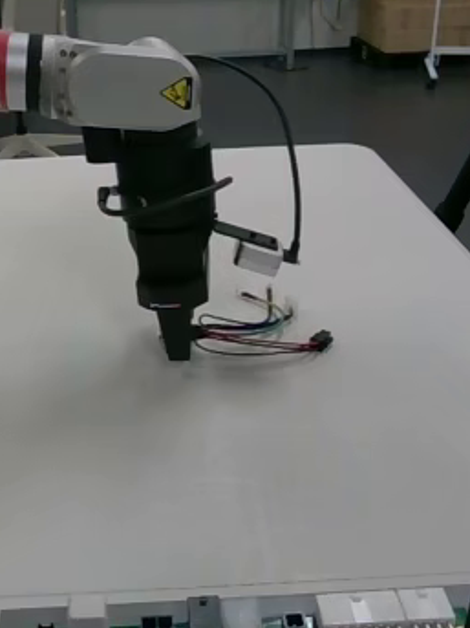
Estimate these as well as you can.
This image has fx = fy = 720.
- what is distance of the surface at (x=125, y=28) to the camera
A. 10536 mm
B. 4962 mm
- B
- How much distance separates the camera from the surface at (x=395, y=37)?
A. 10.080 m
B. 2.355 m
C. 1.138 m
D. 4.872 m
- D
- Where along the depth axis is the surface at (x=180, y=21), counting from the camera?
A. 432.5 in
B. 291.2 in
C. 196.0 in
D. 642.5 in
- C
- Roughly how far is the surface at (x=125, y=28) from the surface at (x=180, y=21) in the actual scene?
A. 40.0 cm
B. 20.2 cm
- A
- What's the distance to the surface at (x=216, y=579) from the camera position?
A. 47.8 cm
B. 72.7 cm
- A
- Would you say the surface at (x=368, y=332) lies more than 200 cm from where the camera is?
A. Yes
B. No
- B
